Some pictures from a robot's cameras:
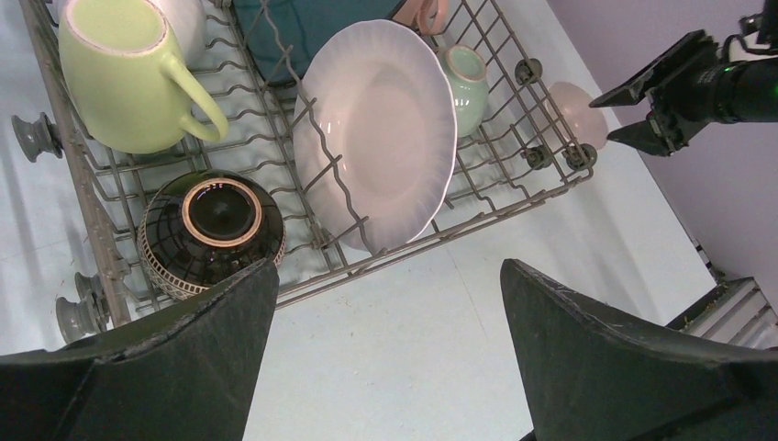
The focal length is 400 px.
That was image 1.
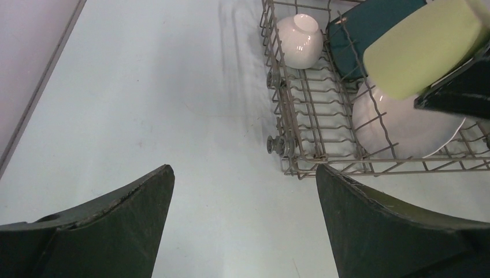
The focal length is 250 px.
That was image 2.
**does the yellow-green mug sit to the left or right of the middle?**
Right.

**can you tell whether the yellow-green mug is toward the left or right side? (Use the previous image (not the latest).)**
Left.

